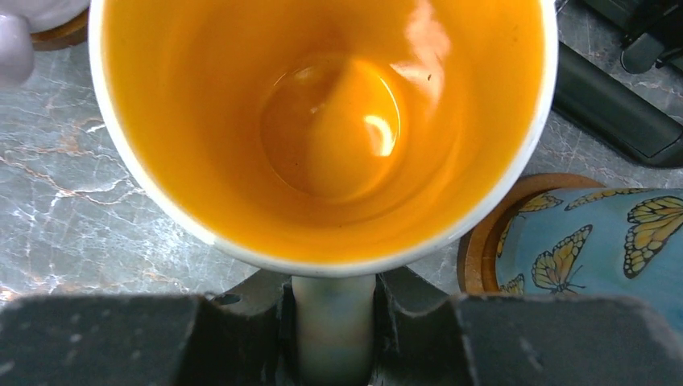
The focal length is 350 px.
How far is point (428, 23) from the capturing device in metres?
0.108

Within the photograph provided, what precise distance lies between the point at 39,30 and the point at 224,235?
0.630 ft

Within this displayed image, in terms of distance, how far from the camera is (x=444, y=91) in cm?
11.4

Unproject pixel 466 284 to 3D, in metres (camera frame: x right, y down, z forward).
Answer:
(0.073, 0.052, 0.201)

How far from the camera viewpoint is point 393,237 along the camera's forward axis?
74mm

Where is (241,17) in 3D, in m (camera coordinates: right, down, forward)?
(-0.032, -0.057, 0.112)

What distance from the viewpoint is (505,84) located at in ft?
0.260

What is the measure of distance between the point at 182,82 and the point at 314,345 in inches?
3.05

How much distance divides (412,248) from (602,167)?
0.208 m

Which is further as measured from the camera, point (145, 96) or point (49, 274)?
point (49, 274)

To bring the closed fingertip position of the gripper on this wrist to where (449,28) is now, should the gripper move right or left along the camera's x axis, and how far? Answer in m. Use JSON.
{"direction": "right", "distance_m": 0.033}

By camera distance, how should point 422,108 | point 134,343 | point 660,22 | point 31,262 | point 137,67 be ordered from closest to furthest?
point 134,343
point 137,67
point 422,108
point 660,22
point 31,262

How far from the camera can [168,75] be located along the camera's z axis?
0.281 ft

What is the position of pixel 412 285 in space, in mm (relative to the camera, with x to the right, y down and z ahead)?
(18, 22, 84)

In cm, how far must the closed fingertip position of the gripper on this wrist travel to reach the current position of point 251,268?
7.7

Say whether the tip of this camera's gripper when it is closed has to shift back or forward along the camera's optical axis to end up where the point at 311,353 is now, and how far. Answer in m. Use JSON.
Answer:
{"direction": "back", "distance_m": 0.060}

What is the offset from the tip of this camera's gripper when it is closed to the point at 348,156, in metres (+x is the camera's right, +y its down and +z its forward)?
(0.006, -0.035, 0.020)

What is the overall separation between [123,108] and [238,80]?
6.8cm

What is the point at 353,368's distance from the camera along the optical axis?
0.090 metres

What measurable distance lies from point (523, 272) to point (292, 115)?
0.435 feet

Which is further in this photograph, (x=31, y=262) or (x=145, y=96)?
(x=31, y=262)

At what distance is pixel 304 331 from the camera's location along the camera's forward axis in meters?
0.091

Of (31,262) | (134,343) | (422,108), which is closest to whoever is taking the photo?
(134,343)

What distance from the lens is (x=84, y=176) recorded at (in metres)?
0.195

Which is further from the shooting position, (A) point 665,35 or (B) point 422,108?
(A) point 665,35

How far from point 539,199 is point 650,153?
71 mm

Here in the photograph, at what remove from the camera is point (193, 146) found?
0.297 ft
